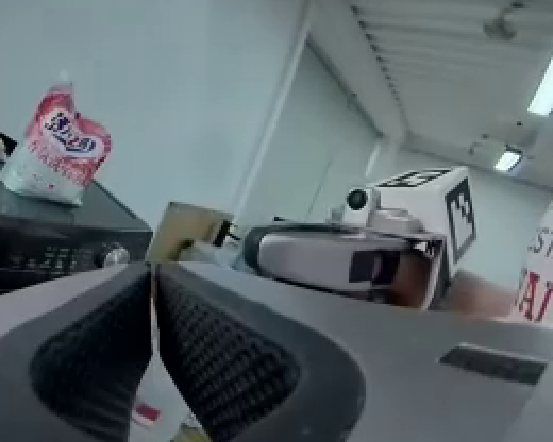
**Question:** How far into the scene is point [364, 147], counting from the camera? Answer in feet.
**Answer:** 16 ft

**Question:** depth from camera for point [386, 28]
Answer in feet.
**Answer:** 9 ft

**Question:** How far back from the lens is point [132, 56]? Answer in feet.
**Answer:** 4 ft

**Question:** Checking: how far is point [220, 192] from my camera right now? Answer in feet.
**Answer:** 7 ft

